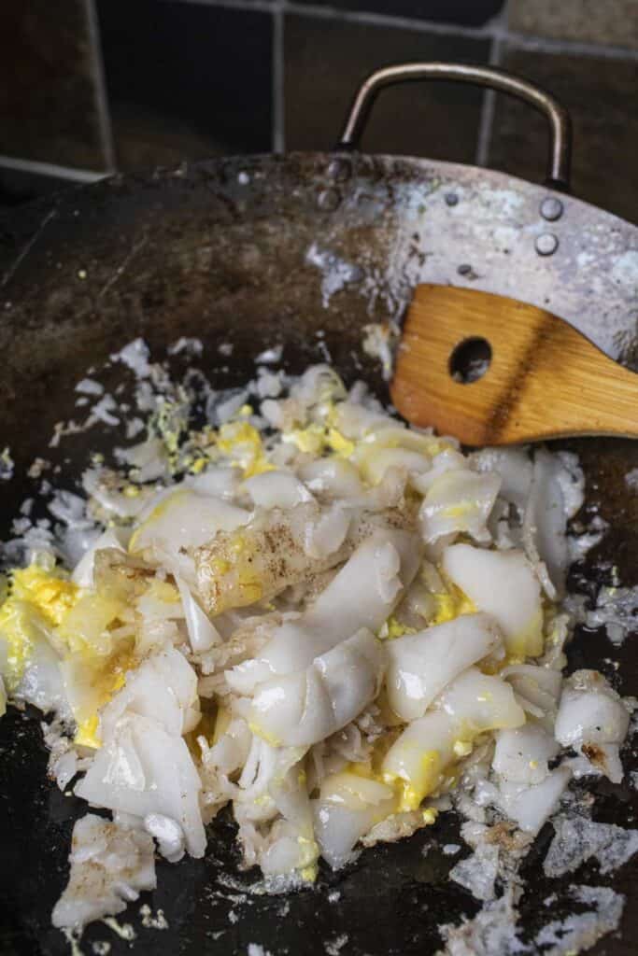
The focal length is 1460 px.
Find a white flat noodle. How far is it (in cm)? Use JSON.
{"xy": [340, 609], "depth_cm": 54.9}
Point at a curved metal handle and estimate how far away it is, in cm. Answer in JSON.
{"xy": [479, 79], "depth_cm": 63.9}
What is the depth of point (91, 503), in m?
0.631
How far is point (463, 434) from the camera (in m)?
0.646
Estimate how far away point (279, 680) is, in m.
0.522
